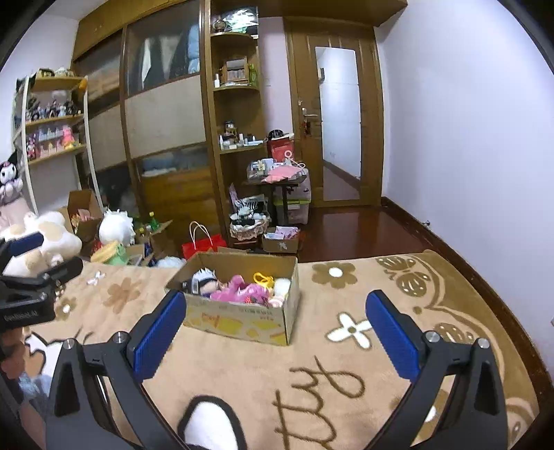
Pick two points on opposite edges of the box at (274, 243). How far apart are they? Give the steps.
Physical size ≈ 23.7 cm
Edges: (262, 243), (298, 243)
Size in pixels = 298 - 262 = 36 px
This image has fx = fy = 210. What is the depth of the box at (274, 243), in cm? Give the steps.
Distance from the camera = focal length · physical size / size in pixels = 210 · 23.7 / 36 = 138.2 cm
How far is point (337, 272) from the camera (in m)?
0.527
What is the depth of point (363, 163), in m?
1.952
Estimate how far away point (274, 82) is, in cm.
158.6
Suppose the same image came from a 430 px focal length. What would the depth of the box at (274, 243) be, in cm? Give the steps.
Distance from the camera = focal length · physical size / size in pixels = 430 · 23.7 / 36 = 283.1 cm
